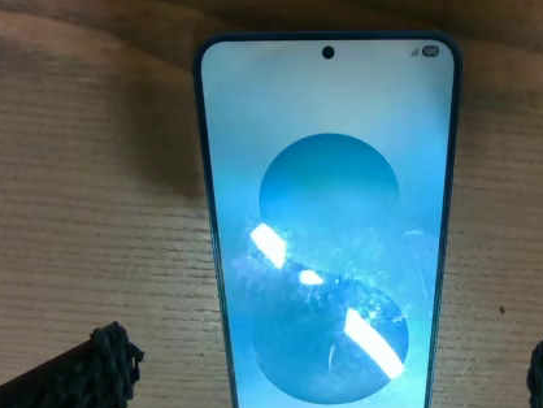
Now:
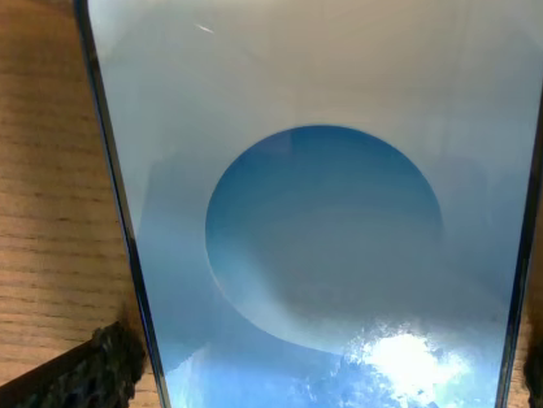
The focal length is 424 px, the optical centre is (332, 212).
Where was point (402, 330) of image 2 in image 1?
[376, 257]
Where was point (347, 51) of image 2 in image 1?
[344, 93]
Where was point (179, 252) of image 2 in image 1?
[242, 208]
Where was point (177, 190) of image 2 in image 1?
[244, 170]
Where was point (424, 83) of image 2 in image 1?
[386, 110]
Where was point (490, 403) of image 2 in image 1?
[430, 305]
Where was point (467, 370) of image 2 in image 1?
[415, 283]
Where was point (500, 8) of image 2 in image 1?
[425, 72]
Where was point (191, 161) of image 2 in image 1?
[254, 153]
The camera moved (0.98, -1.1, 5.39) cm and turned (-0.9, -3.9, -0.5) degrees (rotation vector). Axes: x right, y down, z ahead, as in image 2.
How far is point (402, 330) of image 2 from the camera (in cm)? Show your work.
In image 1: (376, 257)
Lens distortion: small
With the camera's turn undone = (376, 257) rotated by (0.9, 3.9, 0.5) degrees = (405, 251)
Parallax in y = 251 - 330 = -79 px
Pixels from centre = 251 - 212 = 39 px
Depth = (focal length * move down - pixels from centre * move ahead) / parallax = (424 * (-1.1) - 39 * 5.39) / (-79) = (-466.4 - 210.21) / (-79) = -676.61 / (-79) = 8.6 cm
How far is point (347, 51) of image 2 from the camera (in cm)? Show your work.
In image 1: (344, 93)
Lens distortion: small
With the camera's turn undone = (344, 93) rotated by (0.9, 3.9, 0.5) degrees = (374, 85)
Parallax in y = 85 - 51 = 34 px
Pixels from centre = 85 - 212 = -127 px
Depth = (focal length * move down - pixels from centre * move ahead) / parallax = (424 * (-1.1) - (-127) * 5.39) / 34 = (-466.4 - (-684.53)) / 34 = 218.13 / 34 = 6.4 cm
